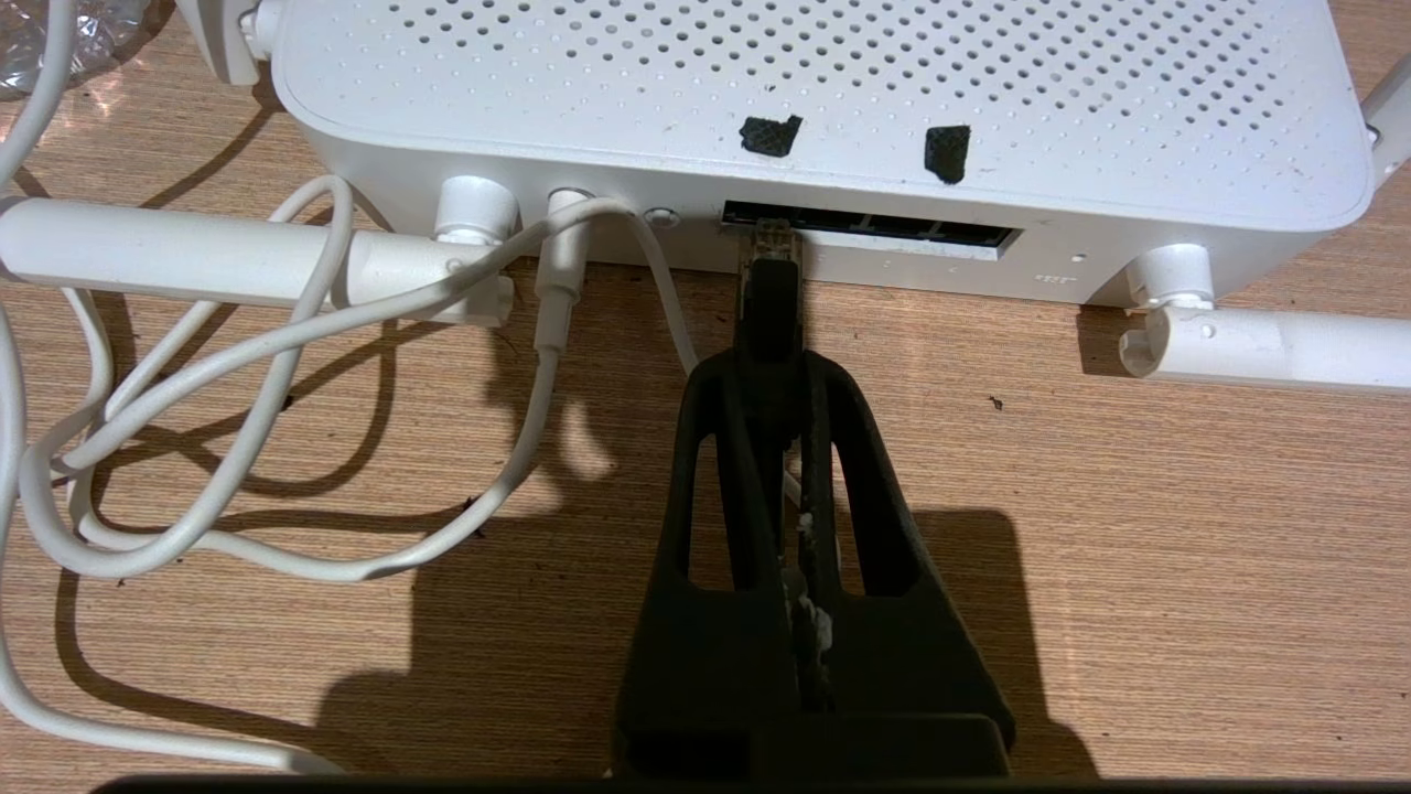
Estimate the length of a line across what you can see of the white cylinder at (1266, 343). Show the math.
True size ≈ 1.3 cm
Endpoints: (1264, 385), (1268, 311)
Size in pixels = √((1268 - 1264)² + (385 - 311)²) = 74 px
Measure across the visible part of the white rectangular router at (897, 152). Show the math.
True size ≈ 19.0 cm
Endpoints: (318, 152), (1369, 152)
Size in pixels = 1369 - 318 = 1051 px
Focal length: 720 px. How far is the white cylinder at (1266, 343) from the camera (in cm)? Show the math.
Distance from the camera = focal length × true size / size in pixels = 720 × 1.3 / 74 = 12.6 cm
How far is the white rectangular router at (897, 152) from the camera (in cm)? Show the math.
Distance from the camera = focal length × true size / size in pixels = 720 × 19.0 / 1051 = 13.0 cm
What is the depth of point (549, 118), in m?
0.12
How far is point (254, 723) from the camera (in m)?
0.12
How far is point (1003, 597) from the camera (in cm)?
13.6
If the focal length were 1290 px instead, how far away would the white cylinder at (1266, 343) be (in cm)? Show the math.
Distance from the camera = focal length × true size / size in pixels = 1290 × 1.3 / 74 = 22.7 cm
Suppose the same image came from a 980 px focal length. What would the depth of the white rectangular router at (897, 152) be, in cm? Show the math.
Distance from the camera = focal length × true size / size in pixels = 980 × 19.0 / 1051 = 17.7 cm
